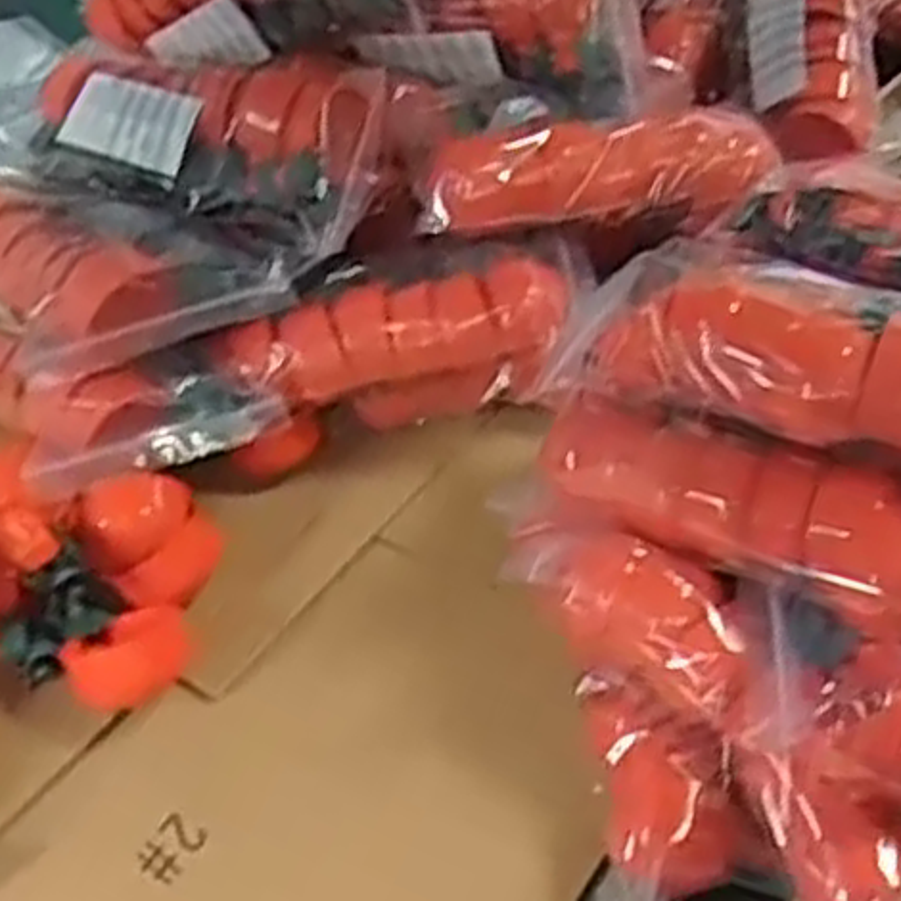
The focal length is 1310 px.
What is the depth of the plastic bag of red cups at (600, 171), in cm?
84.0
